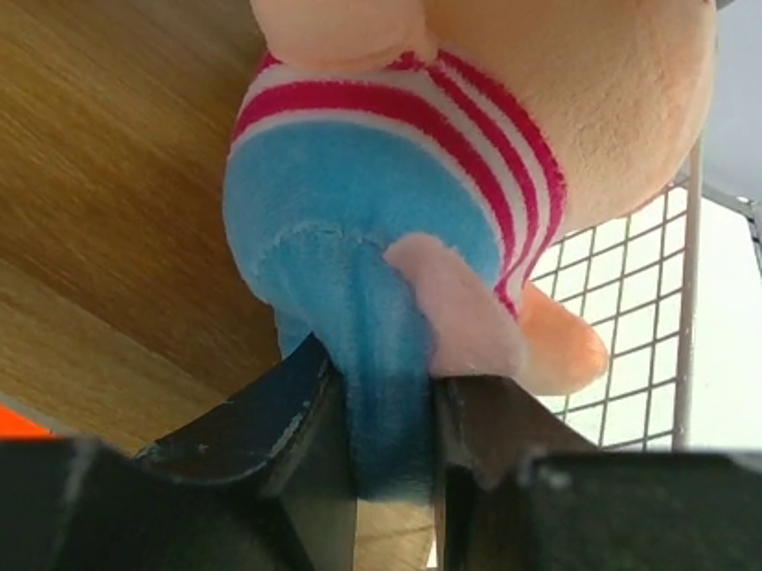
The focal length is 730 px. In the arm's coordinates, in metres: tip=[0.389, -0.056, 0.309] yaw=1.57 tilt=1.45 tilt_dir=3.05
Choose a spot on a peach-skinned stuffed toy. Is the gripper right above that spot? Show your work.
Peach-skinned stuffed toy: at (488, 13)
Where the gripper would land: (404, 312)
Offset right in the image ≈ -0.020 m, after correcting for the viewing angle (in raw pixels, the point is right of the landing spot)
Offset up in the image ≈ 0.031 m
Image right, in the arm's axes = (cos(yaw), sin(yaw)) = (cos(1.57), sin(1.57)) = (0.001, 1.000)
Image up, in the arm's axes = (-sin(yaw), cos(yaw)) = (-1.000, 0.001)
Move = offset right · image right + offset up · image up = -0.020 · (0.001, 1.000) + 0.031 · (-1.000, 0.001) = (-0.031, -0.020) m
New position = tip + move = (0.389, -0.056) + (-0.031, -0.020) = (0.358, -0.076) m
Distance to move = √((-0.031)² + (-0.020)²) = 0.037 m
Lined up (within 0.02 m)? 0.037 ≥ 0.02, so no
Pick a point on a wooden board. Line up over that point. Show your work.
Wooden board: at (50, 59)
Where the gripper would land: (404, 312)
Offset right in the image ≈ -0.074 m
Offset up in the image ≈ 0.055 m
Image right, in the arm's axes = (cos(yaw), sin(yaw)) = (cos(1.57), sin(1.57)) = (0.001, 1.000)
Image up, in the arm's axes = (-sin(yaw), cos(yaw)) = (-1.000, 0.001)
Move = offset right · image right + offset up · image up = -0.074 · (0.001, 1.000) + 0.055 · (-1.000, 0.001) = (-0.055, -0.074) m
New position = tip + move = (0.389, -0.056) + (-0.055, -0.074) = (0.334, -0.130) m
Distance to move = √((-0.055)² + (-0.074)²) = 0.092 m
Already lined up (within 0.02 m)? 0.092 ≥ 0.02, so no
